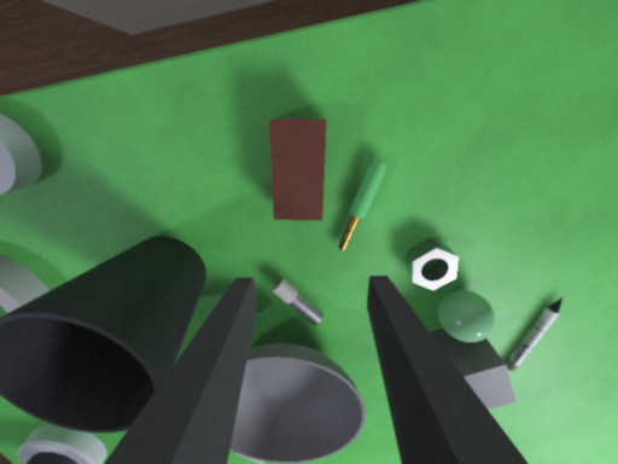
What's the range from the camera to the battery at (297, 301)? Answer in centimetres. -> approx. 22.4 cm
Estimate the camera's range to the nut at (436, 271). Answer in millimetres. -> approx. 218 mm
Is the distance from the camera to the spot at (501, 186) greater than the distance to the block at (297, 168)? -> yep
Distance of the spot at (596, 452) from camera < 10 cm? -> nope
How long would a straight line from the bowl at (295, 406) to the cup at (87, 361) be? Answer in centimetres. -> approx. 20.0 cm
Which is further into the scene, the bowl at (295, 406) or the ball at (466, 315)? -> the bowl
